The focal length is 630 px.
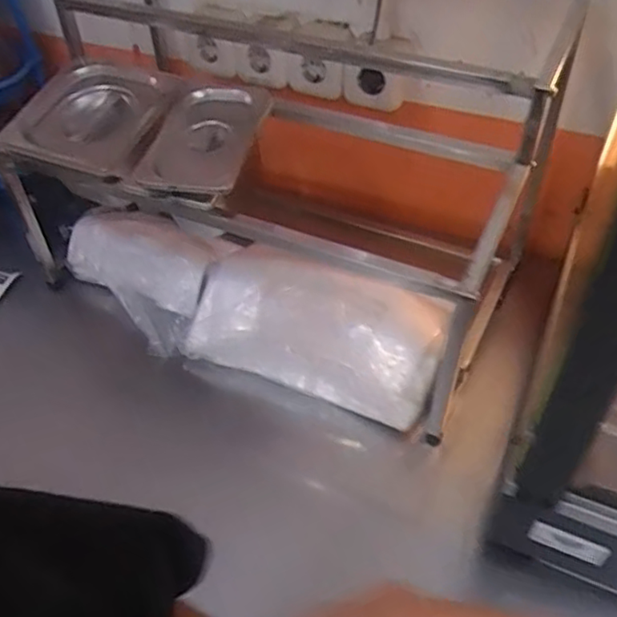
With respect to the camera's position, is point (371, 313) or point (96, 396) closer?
point (371, 313)

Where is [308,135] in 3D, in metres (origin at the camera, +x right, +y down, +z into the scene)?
(-0.001, -0.271, 0.979)

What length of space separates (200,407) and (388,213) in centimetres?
43.4

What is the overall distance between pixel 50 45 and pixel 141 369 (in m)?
0.560

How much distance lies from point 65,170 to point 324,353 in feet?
1.184

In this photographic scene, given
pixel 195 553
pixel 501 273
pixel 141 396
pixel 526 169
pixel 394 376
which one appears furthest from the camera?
pixel 141 396

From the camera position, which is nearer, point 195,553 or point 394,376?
point 195,553

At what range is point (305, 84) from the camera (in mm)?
852

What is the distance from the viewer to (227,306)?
2.533 ft

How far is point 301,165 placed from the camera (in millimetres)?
1019

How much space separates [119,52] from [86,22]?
178mm

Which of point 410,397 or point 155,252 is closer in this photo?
point 410,397

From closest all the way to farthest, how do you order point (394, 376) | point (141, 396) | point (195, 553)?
1. point (195, 553)
2. point (394, 376)
3. point (141, 396)

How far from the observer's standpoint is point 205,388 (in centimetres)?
85.6

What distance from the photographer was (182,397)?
87.2 cm

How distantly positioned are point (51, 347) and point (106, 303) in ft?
0.325

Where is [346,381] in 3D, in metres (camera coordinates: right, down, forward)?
(0.044, 0.084, 0.728)

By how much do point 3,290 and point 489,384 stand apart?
0.697 meters

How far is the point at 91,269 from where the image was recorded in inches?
34.27

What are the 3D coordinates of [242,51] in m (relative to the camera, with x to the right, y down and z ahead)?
(-0.088, -0.343, 0.838)

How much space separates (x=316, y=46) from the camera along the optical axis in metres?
0.661

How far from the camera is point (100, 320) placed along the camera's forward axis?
0.894 meters

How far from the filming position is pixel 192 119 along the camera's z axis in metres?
0.729
